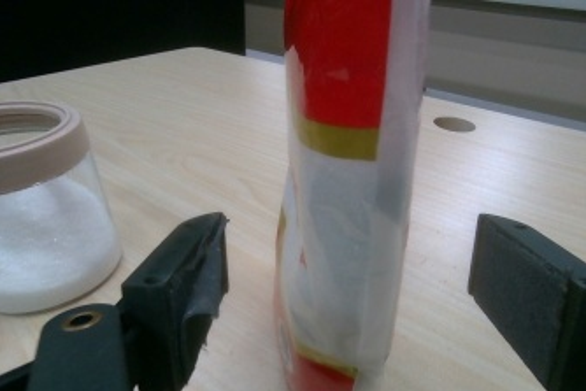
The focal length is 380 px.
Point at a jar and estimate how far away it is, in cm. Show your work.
Pixel: (30, 244)
Opposite edges: (13, 103), (38, 309)
Size in the image = √((38 - 13)² + (309 - 103)²) = 208 px
True size ≈ 11.1 cm
Depth = focal length · true size / size in the image = 380 · 11.1 / 208 = 20.3 cm
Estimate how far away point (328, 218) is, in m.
0.086
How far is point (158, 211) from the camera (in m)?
0.287
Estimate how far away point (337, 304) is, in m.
0.099
